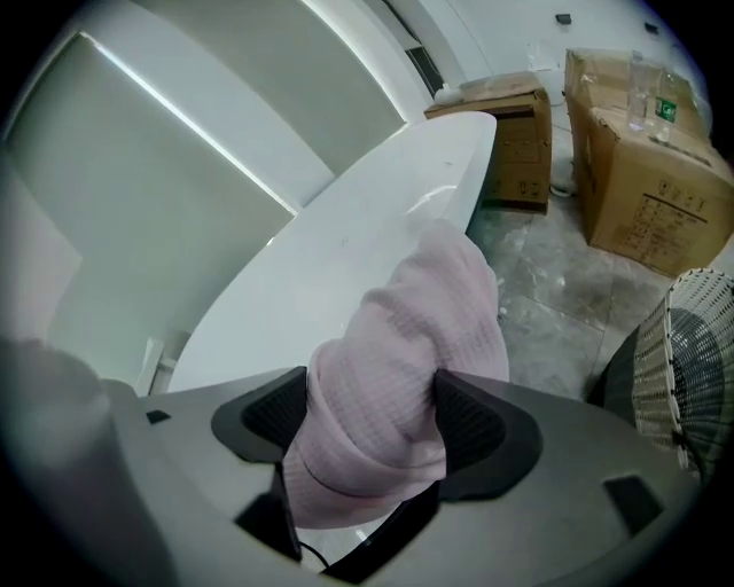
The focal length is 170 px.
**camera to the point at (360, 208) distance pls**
0.698 m

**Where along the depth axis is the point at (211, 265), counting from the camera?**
0.608 m

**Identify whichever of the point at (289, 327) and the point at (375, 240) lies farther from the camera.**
the point at (375, 240)

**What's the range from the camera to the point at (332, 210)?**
0.648 m

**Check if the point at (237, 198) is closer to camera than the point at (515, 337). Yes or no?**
no

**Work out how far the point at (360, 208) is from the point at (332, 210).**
0.126 m

